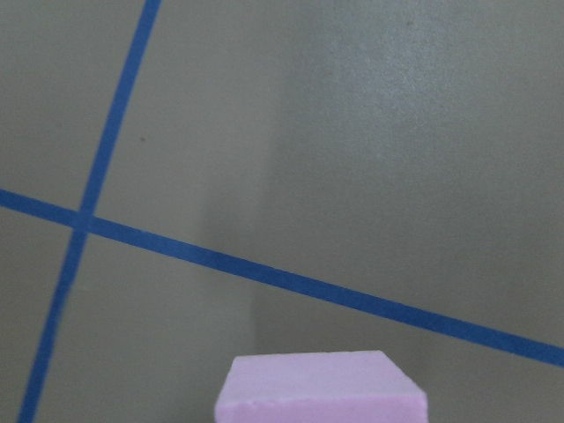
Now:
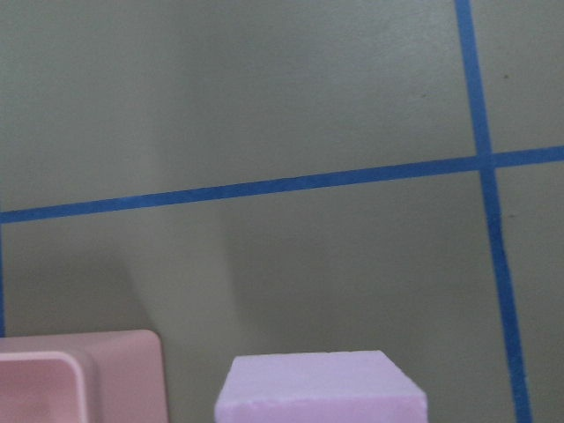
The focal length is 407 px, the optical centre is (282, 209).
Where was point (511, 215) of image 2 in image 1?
[81, 288]
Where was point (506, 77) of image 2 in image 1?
[142, 140]
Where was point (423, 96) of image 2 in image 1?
[58, 127]
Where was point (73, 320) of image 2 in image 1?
out of view
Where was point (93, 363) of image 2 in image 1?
out of view
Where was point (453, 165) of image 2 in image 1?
[53, 212]
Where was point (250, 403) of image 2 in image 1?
moved
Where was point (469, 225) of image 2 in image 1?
[38, 282]
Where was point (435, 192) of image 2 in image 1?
[23, 234]
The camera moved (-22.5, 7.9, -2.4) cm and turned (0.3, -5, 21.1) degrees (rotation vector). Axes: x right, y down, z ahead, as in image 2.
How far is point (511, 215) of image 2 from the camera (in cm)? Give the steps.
Same point in image 1: (81, 288)
Lens distortion: small
Without the rotation = (81, 288) rotated by (-0.3, 5, -21.1) degrees = (163, 346)
Parallax in x = 163 - 511 = -348 px
Pixels from centre = 163 - 282 = -119 px
Depth = (focal length × move right - pixels from centre × move ahead) / parallax = (407 × (-22.5) - (-119) × (-2.4)) / (-348) = (-9157.5 - 285.6) / (-348) = -9443.1 / (-348) = 27.1 cm
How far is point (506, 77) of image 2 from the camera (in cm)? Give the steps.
Same point in image 1: (142, 140)
Lens distortion: small
Without the rotation = (142, 140) rotated by (-0.3, 5, -21.1) degrees = (166, 191)
Parallax in x = 166 - 506 = -340 px
Pixels from centre = 166 - 282 = -116 px
Depth = (focal length × move right - pixels from centre × move ahead) / parallax = (407 × (-22.5) - (-116) × (-2.4)) / (-340) = (-9157.5 - 278.4) / (-340) = -9435.9 / (-340) = 27.8 cm
